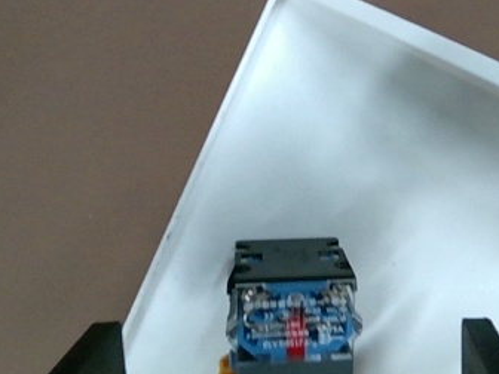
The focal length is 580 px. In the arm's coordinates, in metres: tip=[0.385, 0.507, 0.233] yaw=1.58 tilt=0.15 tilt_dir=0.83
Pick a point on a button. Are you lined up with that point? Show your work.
Button: at (293, 322)
Going straight down, the gripper lands at: (292, 328)
Error right in the picture ≈ 0.000 m
Error up in the picture ≈ 0.009 m
Picture right, in the arm's axes = (cos(yaw), sin(yaw)) = (cos(1.58), sin(1.58)) = (-0.009, 1.000)
Picture up, in the arm's axes = (-sin(yaw), cos(yaw)) = (-1.000, -0.009)
Move = error right × picture right + error up × picture up = 0.000 × (-0.009, 1.000) + 0.009 × (-1.000, -0.009) = (-0.009, 0.000) m
New position = tip + move = (0.385, 0.507) + (-0.009, 0.000) = (0.376, 0.507) m
Distance to move = √((-0.009)² + 0.000²) = 0.009 m
Lined up (within 0.02 m)? 0.009 < 0.02, so yes
